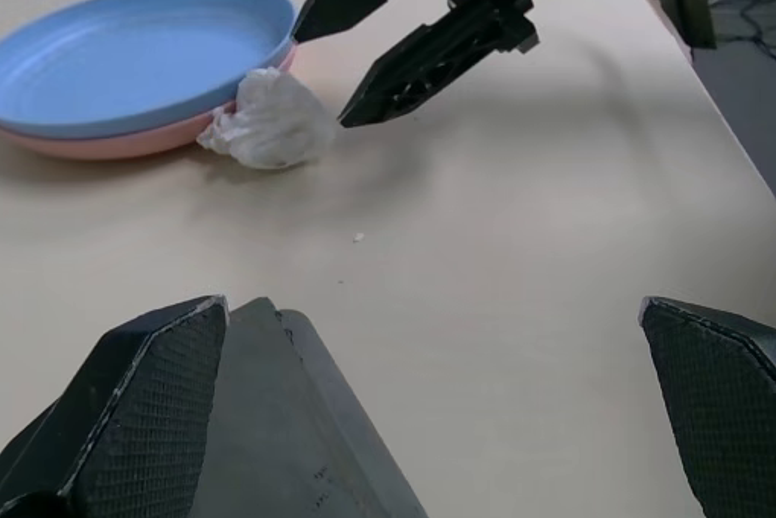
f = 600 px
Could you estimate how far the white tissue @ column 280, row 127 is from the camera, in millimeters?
301 millimeters.
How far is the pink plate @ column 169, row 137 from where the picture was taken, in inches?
12.3 inches.
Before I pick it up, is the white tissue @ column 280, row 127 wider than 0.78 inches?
Yes.
